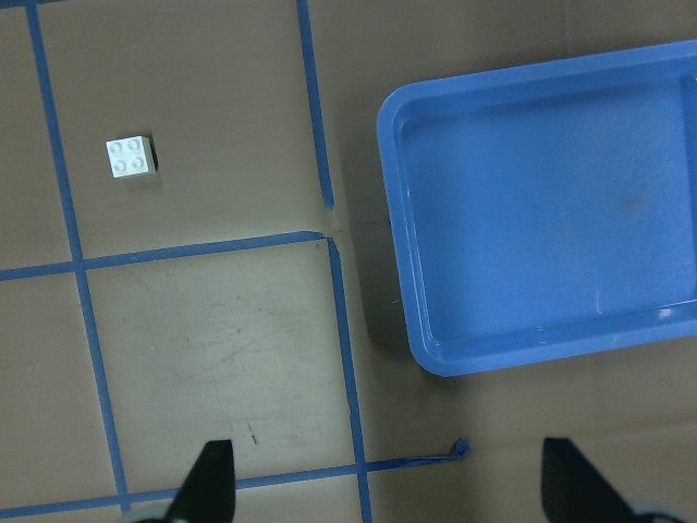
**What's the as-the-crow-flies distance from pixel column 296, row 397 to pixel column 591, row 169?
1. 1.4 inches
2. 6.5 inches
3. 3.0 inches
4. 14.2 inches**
4

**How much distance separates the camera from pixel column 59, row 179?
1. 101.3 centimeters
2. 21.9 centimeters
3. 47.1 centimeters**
3

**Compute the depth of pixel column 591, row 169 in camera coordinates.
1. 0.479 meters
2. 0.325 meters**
1

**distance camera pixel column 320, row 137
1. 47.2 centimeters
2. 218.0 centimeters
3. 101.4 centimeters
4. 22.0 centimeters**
1

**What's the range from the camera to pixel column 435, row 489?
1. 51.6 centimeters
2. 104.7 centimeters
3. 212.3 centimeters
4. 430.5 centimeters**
1

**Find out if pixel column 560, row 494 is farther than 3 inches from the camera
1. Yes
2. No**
1

